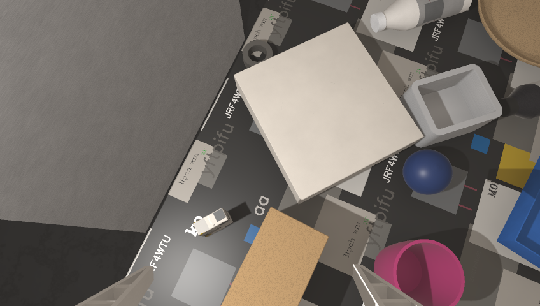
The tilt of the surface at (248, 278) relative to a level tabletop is 0°.
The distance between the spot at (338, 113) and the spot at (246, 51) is 19.0 cm.
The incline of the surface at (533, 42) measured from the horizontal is 0°.
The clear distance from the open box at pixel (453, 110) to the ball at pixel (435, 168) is 1.5 cm.
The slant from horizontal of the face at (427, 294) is 86°.
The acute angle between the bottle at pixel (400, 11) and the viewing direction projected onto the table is 73°.
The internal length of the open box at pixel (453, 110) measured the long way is 9.4 cm.
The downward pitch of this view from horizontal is 75°.
